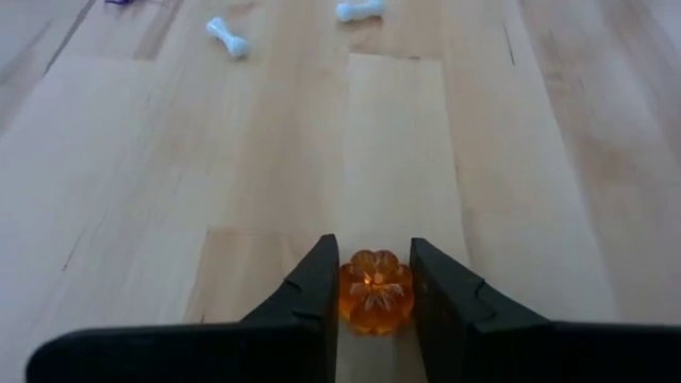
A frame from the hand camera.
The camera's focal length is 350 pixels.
Q: What depth does the camera see pixel x=35, y=357 at? [meters] Number only.
A: 0.036
Q: Where along the depth axis is pixel x=341, y=31, counting from the camera? [meters] Number only.
A: 0.166
Q: How far does the camera sit from the small orange pumpkin trinket seen at x=375, y=296? [meters] Number only.
A: 0.094
Q: How far back from the lens is pixel x=394, y=235? [meters] Number only.
A: 0.115
Q: Say whether pixel x=160, y=270 is located less than 0.2 m from the camera that shot this. Yes or no?
A: yes
